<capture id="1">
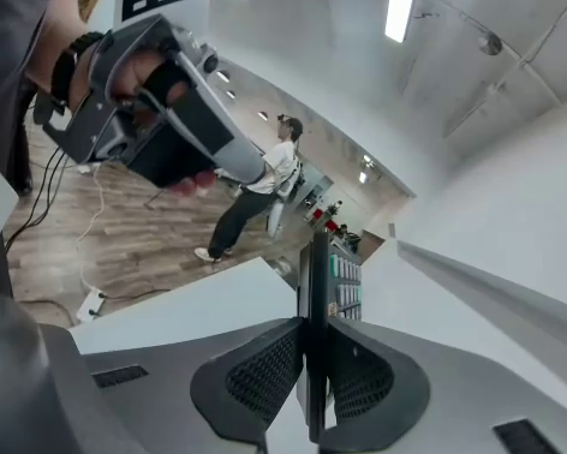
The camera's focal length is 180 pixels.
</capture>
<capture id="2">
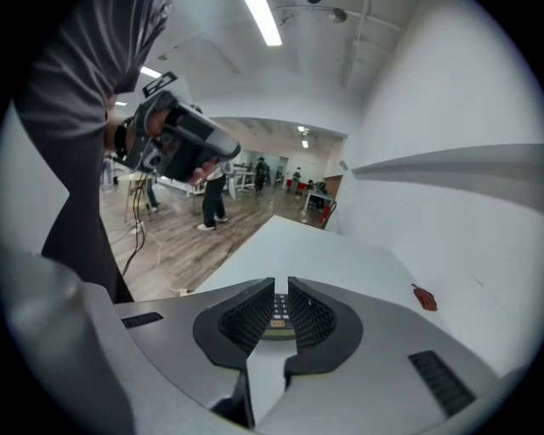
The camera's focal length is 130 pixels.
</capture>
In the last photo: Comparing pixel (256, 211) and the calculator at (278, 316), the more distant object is pixel (256, 211).
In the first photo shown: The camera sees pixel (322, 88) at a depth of 227 cm.
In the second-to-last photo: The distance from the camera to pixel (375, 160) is 202 cm.
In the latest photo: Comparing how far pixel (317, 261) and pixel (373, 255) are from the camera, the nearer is pixel (317, 261).
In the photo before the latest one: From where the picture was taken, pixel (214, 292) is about 54 cm away.
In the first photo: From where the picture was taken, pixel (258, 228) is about 325 cm away.
